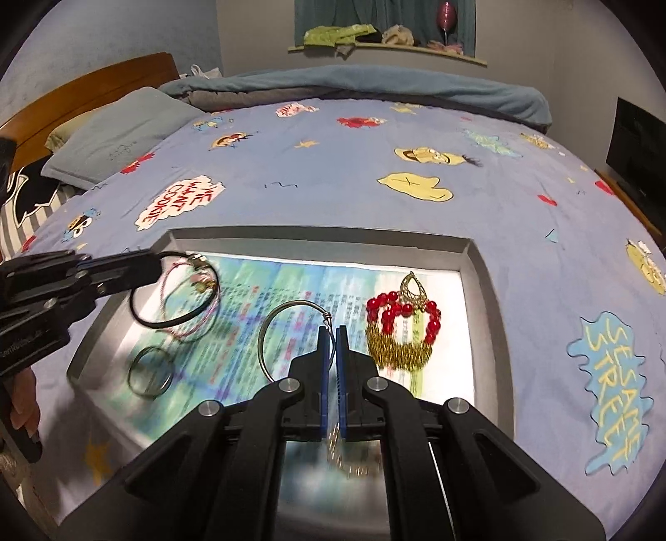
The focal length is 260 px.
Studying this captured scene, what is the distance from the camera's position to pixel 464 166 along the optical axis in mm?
360

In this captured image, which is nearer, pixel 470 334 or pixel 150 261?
pixel 150 261

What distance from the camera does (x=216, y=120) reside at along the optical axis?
0.736 meters

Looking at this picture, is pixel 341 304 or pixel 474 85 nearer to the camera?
pixel 341 304

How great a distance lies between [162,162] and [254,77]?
2.327 feet

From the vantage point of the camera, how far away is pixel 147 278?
0.115m

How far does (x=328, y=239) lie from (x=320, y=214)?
80 millimetres

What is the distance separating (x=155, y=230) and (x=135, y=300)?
0.146 metres

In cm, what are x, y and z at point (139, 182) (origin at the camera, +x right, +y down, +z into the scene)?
(-43.8, -21.0, 44.4)

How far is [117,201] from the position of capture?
1.280ft

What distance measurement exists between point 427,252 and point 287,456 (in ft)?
0.563

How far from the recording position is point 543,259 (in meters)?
0.198

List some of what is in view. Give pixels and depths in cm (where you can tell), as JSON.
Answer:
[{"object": "silver wire hoop", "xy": [264, 328]}, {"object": "bed", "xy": [333, 167], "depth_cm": 37.1}, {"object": "plain dark ring-shaped bangle", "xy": [150, 373]}, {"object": "thin pink string bracelet", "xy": [185, 334]}, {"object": "shallow grey tray", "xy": [491, 291], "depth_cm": 13.8}]

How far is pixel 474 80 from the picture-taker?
0.698 metres

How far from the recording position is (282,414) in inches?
2.68

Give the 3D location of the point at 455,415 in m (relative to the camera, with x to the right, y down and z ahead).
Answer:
(0.037, 0.042, 0.061)

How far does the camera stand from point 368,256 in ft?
0.676

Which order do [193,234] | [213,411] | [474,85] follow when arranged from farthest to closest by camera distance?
[474,85], [193,234], [213,411]
